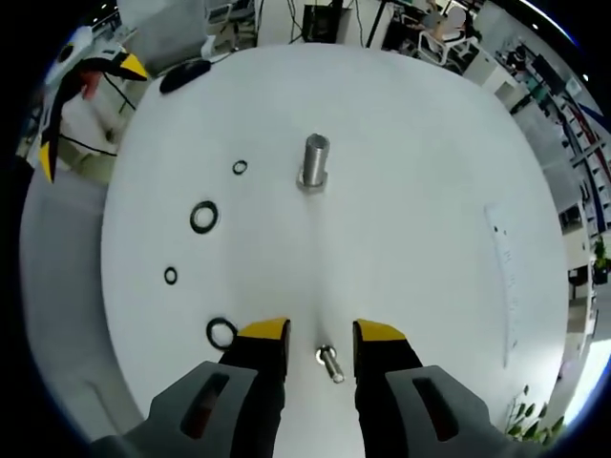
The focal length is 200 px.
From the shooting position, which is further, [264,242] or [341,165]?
[341,165]

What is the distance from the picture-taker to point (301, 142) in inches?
8.71

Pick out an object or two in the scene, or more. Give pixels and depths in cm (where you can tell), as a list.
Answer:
- bench [430,191]: 22.4 cm
- large washer [221,332]: 16.2 cm
- small bolt [331,363]

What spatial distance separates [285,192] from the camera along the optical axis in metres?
0.203

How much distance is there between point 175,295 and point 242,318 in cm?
7.6

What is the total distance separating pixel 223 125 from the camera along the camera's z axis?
0.220m

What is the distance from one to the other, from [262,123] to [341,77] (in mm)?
174

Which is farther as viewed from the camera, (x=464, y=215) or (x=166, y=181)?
(x=464, y=215)

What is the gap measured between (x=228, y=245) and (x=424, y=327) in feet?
0.731

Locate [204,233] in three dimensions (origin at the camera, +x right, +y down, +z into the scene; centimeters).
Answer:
(-10.9, 0.0, 18.4)

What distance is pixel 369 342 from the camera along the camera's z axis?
0.079m

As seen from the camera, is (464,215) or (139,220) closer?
(139,220)

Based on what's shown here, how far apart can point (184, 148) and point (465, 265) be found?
15.40 inches

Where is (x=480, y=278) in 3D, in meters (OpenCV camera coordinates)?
(0.230, 0.062, 0.202)

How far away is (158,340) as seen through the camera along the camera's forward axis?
0.148 meters

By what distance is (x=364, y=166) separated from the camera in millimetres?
221

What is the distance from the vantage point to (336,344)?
0.557ft

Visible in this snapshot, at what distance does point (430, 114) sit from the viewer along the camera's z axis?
0.889ft
